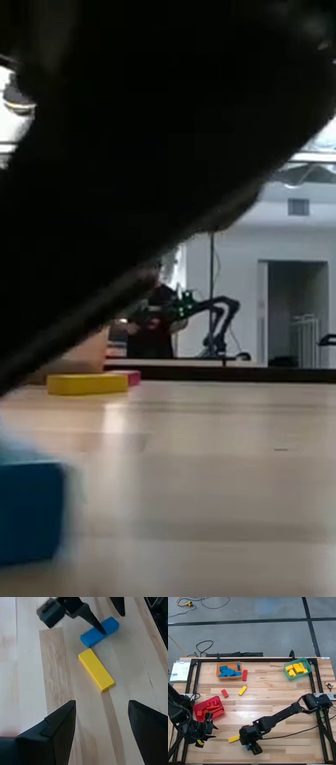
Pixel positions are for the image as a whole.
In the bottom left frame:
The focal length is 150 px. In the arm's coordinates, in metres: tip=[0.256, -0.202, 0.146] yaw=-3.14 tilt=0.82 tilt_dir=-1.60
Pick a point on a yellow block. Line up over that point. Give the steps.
Yellow block: at (96, 670)
Going straight down, the gripper lands at: (91, 735)
Error right in the image ≈ 0.007 m
Error up in the image ≈ 0.098 m
Image right, in the arm's axes = (cos(yaw), sin(yaw)) = (cos(-3.14), sin(-3.14)) = (-1.000, -0.002)
Image up, in the arm's axes = (-sin(yaw), cos(yaw)) = (0.002, -1.000)
Move = error right · image right + error up · image up = 0.007 · (-1.000, -0.002) + 0.098 · (0.002, -1.000) = (-0.007, -0.098) m
New position = tip + move = (0.256, -0.202) + (-0.007, -0.098) = (0.249, -0.300) m
Distance to move = √((-0.007)² + (-0.098)²) = 0.098 m
Lined up already (within 0.02 m)? 0.098 ≥ 0.02, so no
